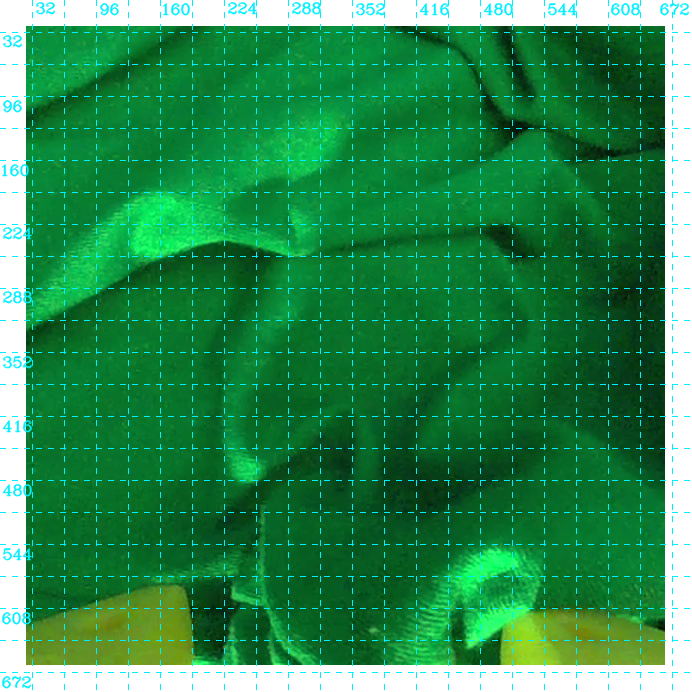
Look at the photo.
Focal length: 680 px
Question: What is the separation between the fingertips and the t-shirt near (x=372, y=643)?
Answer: 0.6cm

